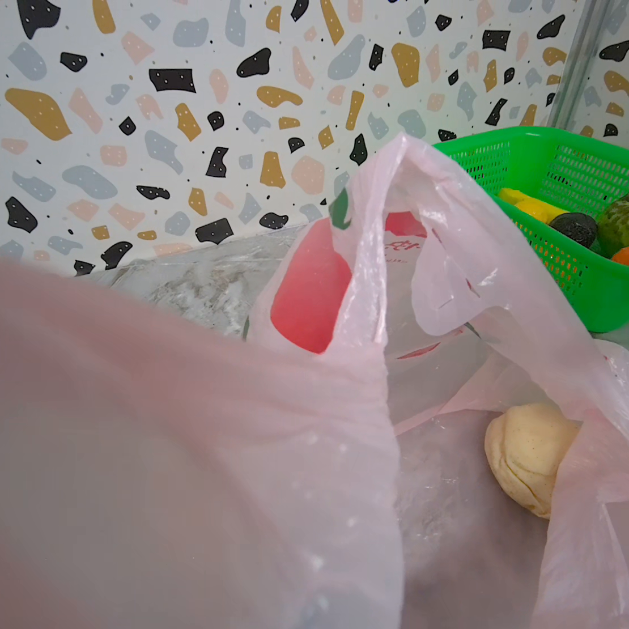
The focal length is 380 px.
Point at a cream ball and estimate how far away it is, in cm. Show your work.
Pixel: (525, 457)
Edge pixels: (510, 497), (542, 402)
Size in the image = sqrt((542 - 510)^2 + (497 - 402)^2) = 100 px
Real size ≈ 7.0 cm
Depth = focal length * real size / size in the image = 380 * 7.0 / 100 = 26.6 cm
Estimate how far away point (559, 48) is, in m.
0.645
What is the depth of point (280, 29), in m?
0.490
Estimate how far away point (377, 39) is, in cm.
53.9
